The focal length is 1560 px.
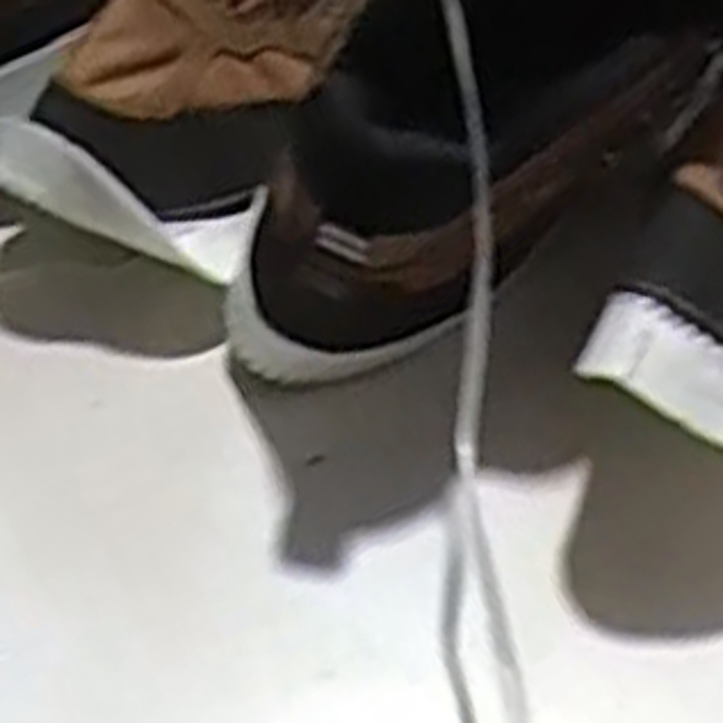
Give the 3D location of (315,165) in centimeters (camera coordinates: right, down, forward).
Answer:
(-1.2, -5.3, 41.8)

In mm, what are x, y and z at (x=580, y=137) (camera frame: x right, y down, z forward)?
(59, -61, 419)

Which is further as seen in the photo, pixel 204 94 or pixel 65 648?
pixel 204 94

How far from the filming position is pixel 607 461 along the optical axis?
0.466 m

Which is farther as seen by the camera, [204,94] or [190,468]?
[204,94]

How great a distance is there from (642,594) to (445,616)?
0.185 ft

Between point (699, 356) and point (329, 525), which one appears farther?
point (329, 525)

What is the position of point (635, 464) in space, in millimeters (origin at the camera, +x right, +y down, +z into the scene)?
(81, 30, 460)

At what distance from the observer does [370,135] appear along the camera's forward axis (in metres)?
0.406

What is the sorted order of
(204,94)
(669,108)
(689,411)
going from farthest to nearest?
1. (204,94)
2. (669,108)
3. (689,411)

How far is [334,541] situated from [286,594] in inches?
0.85

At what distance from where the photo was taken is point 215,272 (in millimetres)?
504

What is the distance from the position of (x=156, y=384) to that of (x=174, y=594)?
81mm

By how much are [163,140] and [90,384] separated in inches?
3.24

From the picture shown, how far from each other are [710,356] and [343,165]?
0.356ft

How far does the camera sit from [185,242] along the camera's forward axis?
502mm

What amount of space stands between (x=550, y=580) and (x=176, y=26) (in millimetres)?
217

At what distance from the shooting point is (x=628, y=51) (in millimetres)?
404

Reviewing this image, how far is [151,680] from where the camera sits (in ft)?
1.381

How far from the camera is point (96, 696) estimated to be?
0.419 metres

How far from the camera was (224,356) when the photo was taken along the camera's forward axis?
502 mm

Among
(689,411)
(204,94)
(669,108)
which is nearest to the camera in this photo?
(689,411)

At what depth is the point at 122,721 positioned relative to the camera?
415 mm
